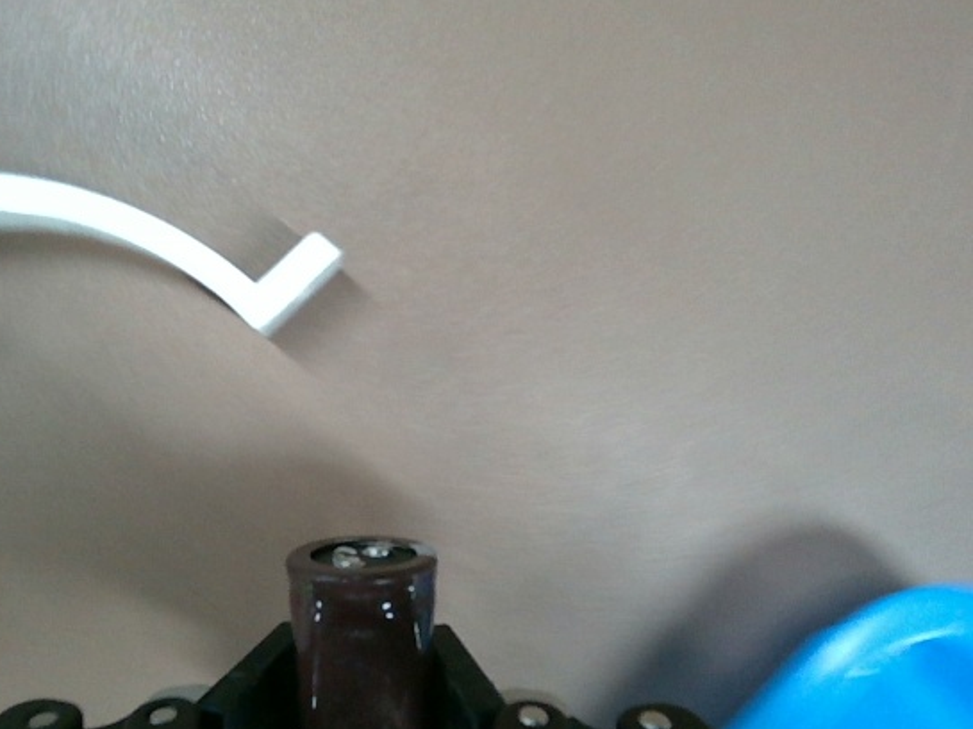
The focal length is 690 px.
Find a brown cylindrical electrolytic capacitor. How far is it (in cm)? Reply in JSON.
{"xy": [359, 590], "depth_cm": 12.5}
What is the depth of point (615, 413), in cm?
18.7
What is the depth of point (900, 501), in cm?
20.0
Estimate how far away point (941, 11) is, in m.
0.183
